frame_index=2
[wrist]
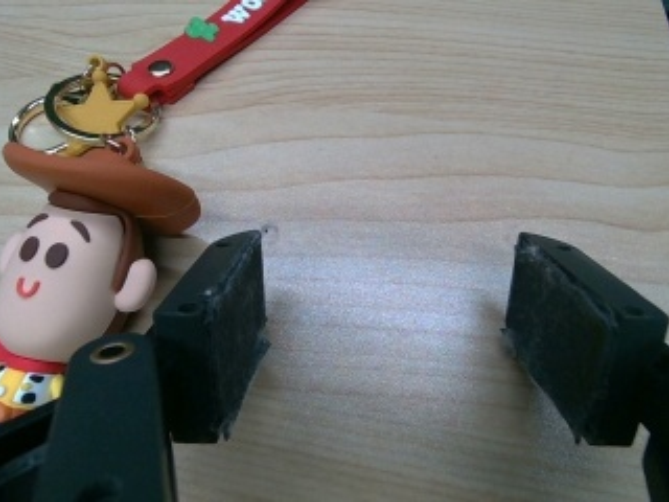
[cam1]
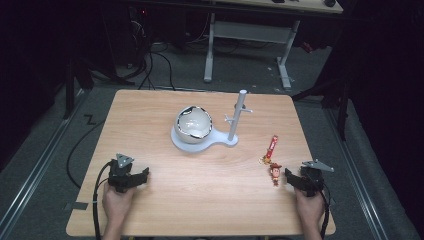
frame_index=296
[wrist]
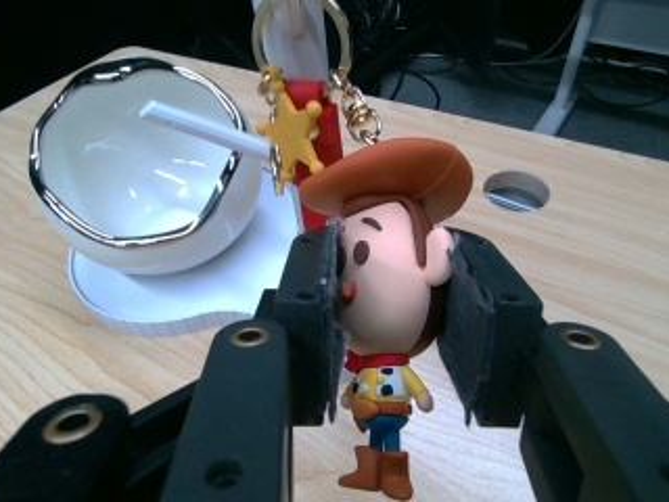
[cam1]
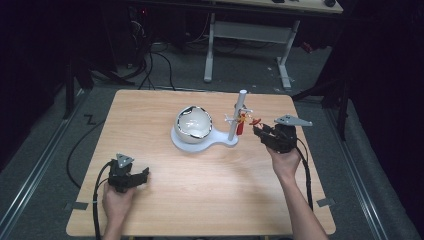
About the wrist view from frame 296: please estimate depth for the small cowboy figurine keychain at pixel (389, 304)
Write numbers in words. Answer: nine centimetres
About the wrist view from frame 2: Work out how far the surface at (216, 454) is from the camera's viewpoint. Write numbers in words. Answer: ten centimetres
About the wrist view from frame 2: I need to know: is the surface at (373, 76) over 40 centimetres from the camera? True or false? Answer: false
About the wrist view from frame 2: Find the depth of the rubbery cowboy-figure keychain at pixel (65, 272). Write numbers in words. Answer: nine centimetres
